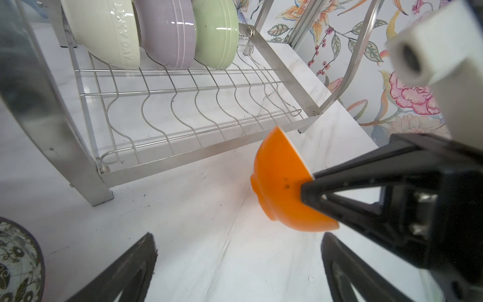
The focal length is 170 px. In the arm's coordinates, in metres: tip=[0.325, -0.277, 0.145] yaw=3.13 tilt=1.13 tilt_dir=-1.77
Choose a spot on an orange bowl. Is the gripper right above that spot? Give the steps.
Orange bowl: pixel (279, 183)
Going straight down, the gripper lands at: (194, 262)
Offset right in the picture ≈ 0.047 m
Offset up in the picture ≈ 0.050 m
Picture right, in the arm's axes = (cos(yaw), sin(yaw)) = (cos(3.13), sin(3.13)) = (-1.000, 0.012)
Picture up, in the arm's axes = (-sin(yaw), cos(yaw)) = (-0.012, -1.000)
Move = offset right × picture right + offset up × picture up = 0.047 × (-1.000, 0.012) + 0.050 × (-0.012, -1.000) = (-0.048, -0.049) m
New position = tip + move = (0.325, -0.277) + (-0.048, -0.049) = (0.277, -0.326) m
Length of the move = √((-0.048)² + (-0.049)²) = 0.069 m
Lined up (within 0.02 m)? 0.069 ≥ 0.02, so no
